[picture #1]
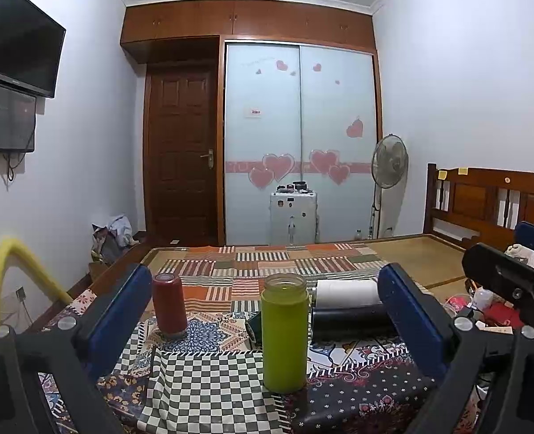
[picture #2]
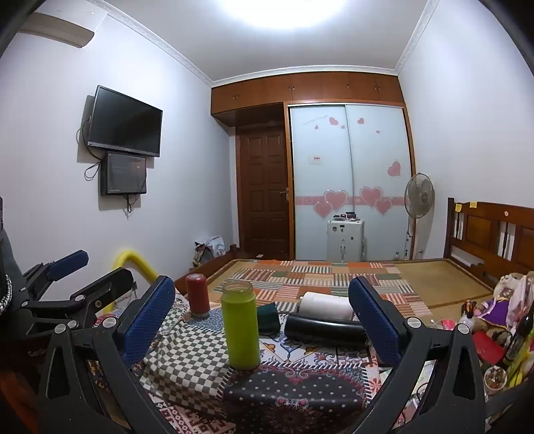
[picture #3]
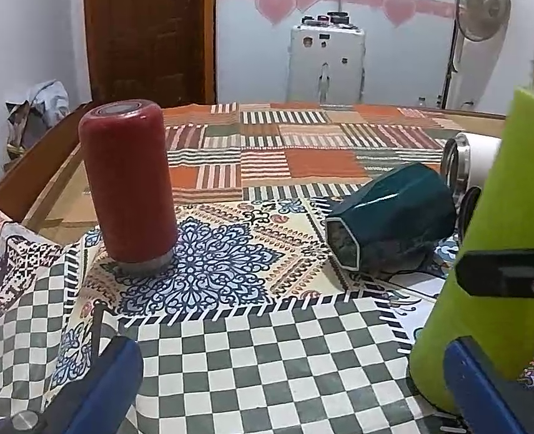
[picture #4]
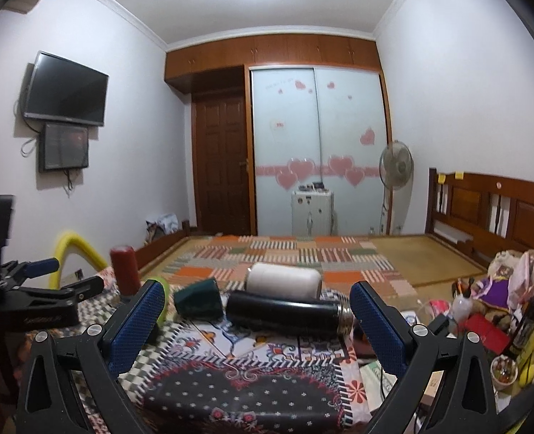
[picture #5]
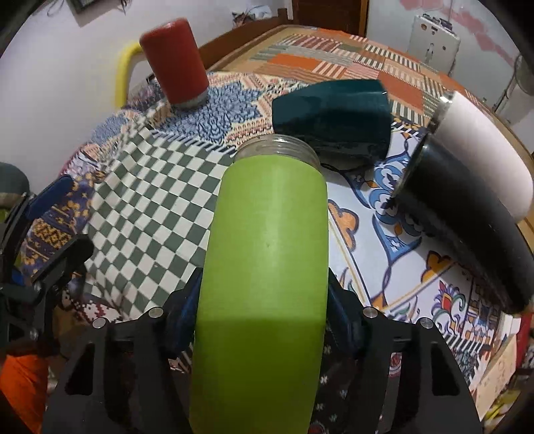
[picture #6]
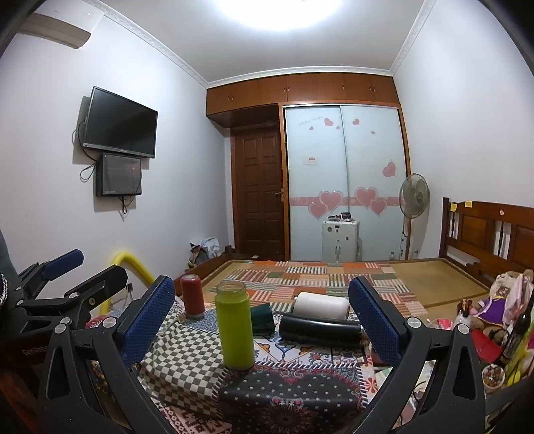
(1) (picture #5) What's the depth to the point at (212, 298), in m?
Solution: 0.08 metres or so.
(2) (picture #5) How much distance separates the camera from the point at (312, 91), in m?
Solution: It's 0.13 metres away.
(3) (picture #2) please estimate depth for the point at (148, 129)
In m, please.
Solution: I'd estimate 1.34 metres.
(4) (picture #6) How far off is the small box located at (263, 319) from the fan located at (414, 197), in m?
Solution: Approximately 1.80 metres.
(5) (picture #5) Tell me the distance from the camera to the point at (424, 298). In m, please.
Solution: 0.11 metres from the camera.
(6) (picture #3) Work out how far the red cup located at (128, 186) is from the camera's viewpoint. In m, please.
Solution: Maybe 0.24 metres.
